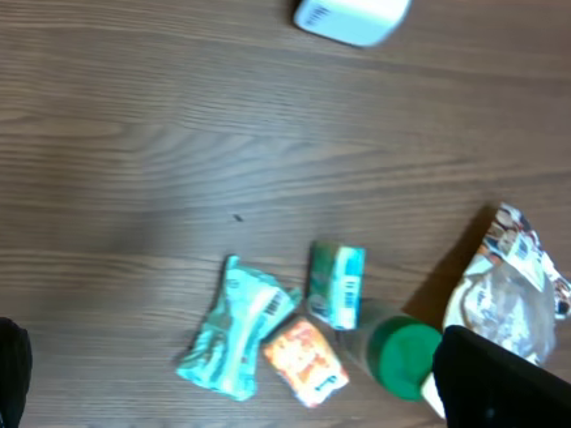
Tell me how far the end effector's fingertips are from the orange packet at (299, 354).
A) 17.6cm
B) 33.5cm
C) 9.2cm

B

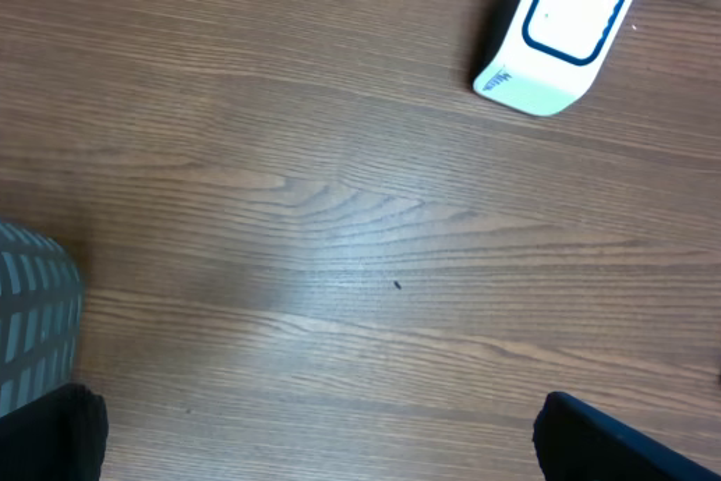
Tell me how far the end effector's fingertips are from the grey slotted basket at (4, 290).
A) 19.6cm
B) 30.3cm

A

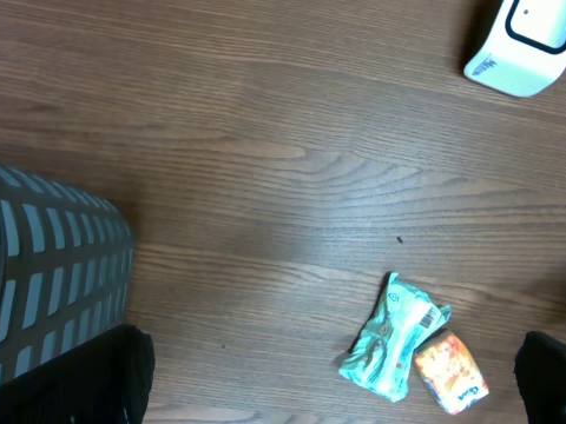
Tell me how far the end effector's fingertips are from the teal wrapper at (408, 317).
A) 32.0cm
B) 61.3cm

A

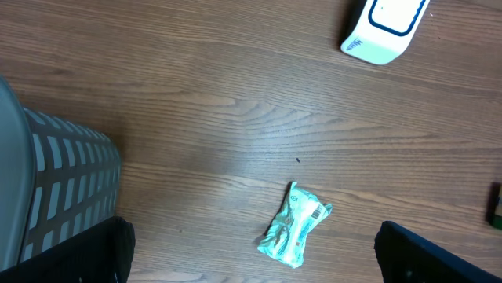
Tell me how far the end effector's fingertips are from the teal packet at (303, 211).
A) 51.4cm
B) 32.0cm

B

